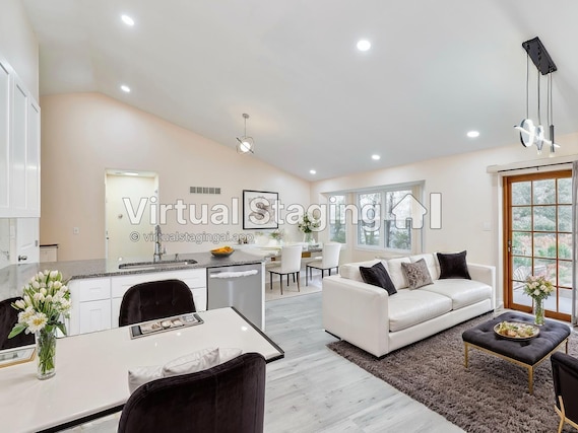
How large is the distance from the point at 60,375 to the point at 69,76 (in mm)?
5081

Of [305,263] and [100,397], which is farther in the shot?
[305,263]

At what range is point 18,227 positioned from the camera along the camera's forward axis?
287cm

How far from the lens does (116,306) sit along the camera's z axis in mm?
2497

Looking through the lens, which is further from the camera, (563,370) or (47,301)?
(563,370)

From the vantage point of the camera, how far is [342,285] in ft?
10.3

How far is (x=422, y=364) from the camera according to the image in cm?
268

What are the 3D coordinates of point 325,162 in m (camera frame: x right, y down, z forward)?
(0.76, -1.13, 6.11)

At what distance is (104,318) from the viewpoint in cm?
247

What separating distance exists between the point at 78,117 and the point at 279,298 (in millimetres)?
4735

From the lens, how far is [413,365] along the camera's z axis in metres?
2.66

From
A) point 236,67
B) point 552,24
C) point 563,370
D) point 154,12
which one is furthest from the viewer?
point 236,67

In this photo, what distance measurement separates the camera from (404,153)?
16.3ft

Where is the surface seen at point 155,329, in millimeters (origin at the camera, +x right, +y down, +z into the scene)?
(-704, 596, 1525)

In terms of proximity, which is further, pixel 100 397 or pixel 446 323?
pixel 446 323

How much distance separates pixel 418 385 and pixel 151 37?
4484 mm

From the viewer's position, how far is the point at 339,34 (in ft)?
9.08

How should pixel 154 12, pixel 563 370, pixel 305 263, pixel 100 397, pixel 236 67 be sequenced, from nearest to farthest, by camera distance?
pixel 100 397 < pixel 563 370 < pixel 154 12 < pixel 236 67 < pixel 305 263

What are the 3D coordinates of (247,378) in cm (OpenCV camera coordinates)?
(-13, 50, 89)

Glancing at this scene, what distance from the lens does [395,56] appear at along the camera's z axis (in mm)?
2893

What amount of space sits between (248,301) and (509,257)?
383cm

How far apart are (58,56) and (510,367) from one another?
6440 millimetres

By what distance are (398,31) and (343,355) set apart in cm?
307
